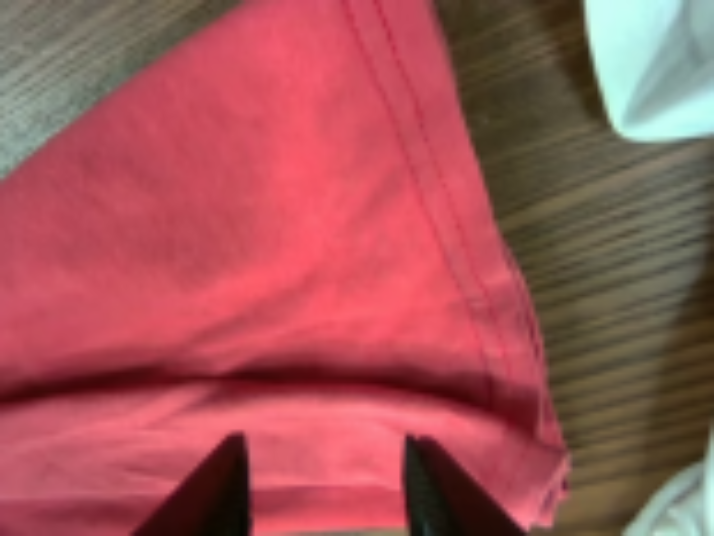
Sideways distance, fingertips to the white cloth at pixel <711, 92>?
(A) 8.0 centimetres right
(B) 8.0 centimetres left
(A) 8.0 centimetres right
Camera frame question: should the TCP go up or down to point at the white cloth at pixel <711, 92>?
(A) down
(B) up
(B) up
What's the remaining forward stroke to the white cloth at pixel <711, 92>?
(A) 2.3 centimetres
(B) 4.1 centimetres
(B) 4.1 centimetres
